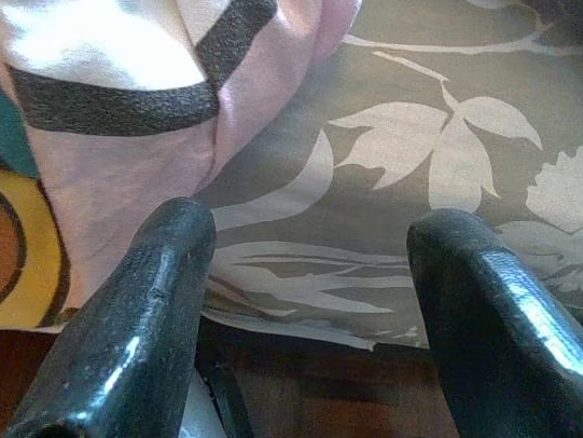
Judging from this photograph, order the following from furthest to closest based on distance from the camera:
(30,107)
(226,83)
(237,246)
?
(237,246) → (226,83) → (30,107)

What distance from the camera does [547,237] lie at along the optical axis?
207 millimetres

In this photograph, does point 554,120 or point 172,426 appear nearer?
point 172,426

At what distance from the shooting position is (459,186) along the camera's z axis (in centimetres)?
18.5

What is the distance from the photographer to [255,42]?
0.111 meters

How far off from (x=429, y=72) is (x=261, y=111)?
8.2cm

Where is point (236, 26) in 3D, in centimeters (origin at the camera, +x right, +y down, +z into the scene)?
(-1.4, -4.8, 10.7)

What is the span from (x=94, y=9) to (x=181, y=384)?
0.266ft

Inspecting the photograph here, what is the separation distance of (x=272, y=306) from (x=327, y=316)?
0.040 m

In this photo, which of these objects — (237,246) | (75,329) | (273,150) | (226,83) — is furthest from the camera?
(237,246)

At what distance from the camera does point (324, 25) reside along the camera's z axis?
127 millimetres

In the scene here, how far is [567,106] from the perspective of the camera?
18.4 cm

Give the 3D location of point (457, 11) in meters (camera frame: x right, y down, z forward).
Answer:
(0.066, -0.083, 0.171)

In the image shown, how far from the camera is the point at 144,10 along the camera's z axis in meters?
0.098

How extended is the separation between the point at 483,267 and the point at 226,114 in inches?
2.98

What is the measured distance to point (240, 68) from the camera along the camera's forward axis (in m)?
0.112

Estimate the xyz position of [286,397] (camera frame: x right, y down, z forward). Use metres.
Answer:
(-0.007, 0.222, 0.545)

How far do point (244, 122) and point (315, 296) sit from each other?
15.9 centimetres

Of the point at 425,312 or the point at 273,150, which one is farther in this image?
the point at 273,150

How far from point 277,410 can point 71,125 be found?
1.680 ft

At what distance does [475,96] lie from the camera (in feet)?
0.580

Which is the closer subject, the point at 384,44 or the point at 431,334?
the point at 431,334

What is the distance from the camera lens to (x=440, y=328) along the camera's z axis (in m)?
0.087
